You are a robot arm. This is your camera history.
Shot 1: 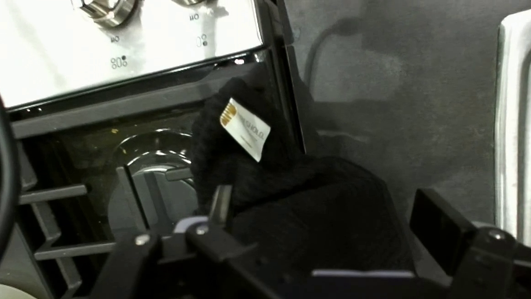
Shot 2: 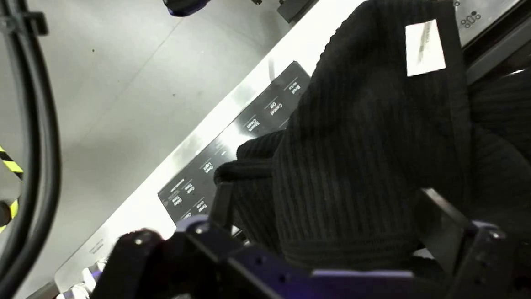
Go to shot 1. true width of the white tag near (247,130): 2.4 centimetres
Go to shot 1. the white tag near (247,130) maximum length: 3.7 centimetres
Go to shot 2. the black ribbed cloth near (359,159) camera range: 24.8 centimetres
